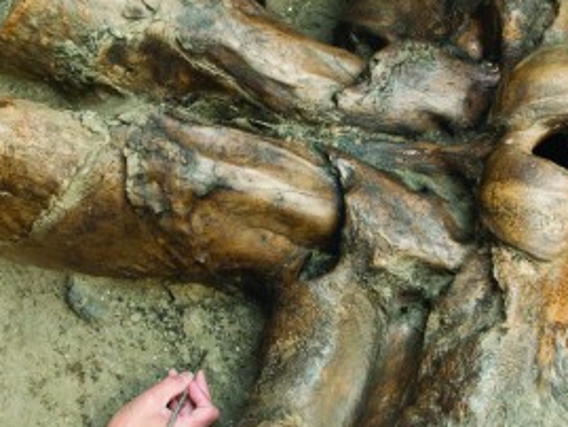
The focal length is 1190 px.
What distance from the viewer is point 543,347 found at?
2043mm

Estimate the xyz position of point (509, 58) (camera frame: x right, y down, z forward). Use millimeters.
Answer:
(426, -293, 2263)

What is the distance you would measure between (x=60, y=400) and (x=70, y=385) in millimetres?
37

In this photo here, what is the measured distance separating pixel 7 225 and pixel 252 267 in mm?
478

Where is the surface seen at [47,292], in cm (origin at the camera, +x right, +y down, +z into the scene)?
(-50, 17, 250)

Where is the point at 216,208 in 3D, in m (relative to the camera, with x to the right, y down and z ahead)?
(-0.13, -0.01, 2.22)

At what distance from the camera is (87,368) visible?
2.45 meters

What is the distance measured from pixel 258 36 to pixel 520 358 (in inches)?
31.4

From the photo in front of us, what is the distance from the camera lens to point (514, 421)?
6.59 feet

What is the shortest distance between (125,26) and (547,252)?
913 mm

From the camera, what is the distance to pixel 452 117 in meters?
2.31

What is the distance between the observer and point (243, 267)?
7.57ft

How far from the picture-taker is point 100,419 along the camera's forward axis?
2.42 m

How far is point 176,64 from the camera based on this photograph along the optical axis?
91.6 inches

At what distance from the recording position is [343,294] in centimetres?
220

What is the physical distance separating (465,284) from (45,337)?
910mm

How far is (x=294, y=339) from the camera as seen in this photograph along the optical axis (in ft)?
7.19

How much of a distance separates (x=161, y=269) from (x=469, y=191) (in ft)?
2.07
